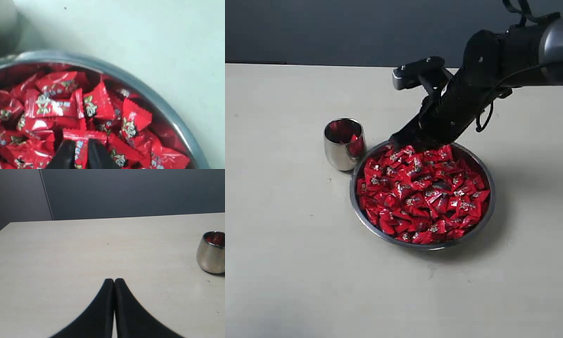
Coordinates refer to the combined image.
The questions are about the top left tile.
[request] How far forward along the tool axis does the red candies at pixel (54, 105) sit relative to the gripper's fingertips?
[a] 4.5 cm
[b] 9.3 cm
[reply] a
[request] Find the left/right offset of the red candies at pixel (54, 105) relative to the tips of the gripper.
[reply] left 1.9 cm
